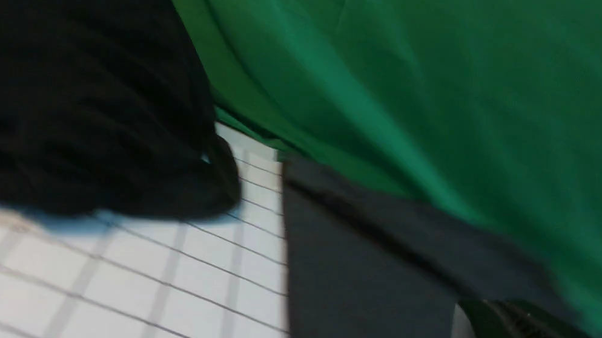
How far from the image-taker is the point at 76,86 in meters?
0.380

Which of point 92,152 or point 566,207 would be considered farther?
point 566,207

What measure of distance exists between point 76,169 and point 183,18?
311mm

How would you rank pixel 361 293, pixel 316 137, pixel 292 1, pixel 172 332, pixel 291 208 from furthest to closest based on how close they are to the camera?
pixel 316 137, pixel 292 1, pixel 291 208, pixel 361 293, pixel 172 332

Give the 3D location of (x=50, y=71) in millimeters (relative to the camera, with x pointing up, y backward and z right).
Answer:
(68, -384, -175)

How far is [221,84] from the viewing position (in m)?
0.633

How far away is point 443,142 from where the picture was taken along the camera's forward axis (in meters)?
0.683

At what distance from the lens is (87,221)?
0.385 metres

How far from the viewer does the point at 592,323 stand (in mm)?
621

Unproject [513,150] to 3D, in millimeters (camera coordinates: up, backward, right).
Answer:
(22, -696, 266)

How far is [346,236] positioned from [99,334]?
26.4 cm

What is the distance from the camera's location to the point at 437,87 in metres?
0.655

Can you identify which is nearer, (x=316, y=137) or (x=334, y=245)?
(x=334, y=245)

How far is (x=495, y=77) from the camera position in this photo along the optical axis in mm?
654

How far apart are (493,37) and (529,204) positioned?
0.759 ft

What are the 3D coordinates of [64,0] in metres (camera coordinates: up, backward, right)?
(0.128, -0.422, -0.180)

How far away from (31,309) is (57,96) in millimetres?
149

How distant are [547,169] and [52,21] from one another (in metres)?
0.593

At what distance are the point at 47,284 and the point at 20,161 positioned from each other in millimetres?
78

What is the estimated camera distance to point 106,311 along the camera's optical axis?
1.040 feet

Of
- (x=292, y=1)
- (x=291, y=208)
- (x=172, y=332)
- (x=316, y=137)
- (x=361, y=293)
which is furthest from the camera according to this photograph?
(x=316, y=137)

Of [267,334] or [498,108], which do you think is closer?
[267,334]

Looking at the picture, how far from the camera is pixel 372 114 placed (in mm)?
655
